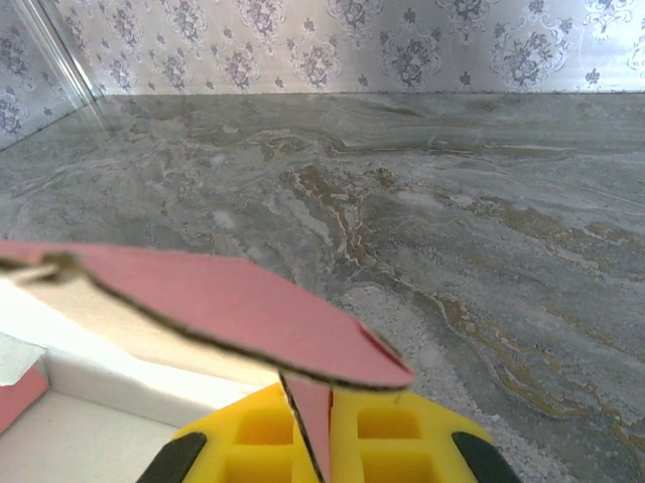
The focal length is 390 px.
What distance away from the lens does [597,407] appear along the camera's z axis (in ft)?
0.55

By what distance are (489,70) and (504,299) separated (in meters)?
0.29

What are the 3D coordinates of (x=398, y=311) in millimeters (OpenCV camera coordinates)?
(43, 40, 225)

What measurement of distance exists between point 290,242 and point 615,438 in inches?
8.20

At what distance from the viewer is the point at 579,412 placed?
0.552 feet

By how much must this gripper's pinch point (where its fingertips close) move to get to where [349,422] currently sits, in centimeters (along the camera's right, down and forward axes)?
(0.3, -0.4, -2.6)

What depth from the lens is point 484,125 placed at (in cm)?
36.6

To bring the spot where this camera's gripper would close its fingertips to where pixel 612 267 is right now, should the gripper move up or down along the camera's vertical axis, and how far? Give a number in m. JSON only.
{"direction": "up", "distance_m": 0.021}

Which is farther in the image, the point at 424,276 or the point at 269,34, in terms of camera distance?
the point at 269,34

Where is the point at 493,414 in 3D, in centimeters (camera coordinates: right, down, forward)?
(7.5, 7.7, 17.4)

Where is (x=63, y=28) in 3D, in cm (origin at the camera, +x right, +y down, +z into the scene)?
(-39.9, -32.8, 59.8)

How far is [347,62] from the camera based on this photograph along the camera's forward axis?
0.46m

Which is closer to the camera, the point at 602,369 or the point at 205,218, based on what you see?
the point at 602,369

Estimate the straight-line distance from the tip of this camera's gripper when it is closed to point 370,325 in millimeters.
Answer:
131

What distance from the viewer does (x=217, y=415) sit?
71mm

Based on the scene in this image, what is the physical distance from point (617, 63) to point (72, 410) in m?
0.51

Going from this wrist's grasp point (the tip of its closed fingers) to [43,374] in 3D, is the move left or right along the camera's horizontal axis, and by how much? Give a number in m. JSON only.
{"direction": "left", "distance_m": 0.170}

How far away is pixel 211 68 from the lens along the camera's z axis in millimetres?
542

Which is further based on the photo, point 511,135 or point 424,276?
point 511,135

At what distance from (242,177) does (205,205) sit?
0.05m

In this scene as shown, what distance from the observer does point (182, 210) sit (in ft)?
1.13

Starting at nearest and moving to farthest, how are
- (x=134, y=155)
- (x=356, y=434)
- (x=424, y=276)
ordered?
(x=356, y=434) < (x=424, y=276) < (x=134, y=155)

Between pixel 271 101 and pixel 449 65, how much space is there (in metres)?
0.22

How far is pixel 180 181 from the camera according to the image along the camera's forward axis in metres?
0.39

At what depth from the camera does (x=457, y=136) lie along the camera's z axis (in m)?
0.36

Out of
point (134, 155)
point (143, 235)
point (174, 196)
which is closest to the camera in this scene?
point (143, 235)

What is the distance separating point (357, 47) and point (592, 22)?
0.22m
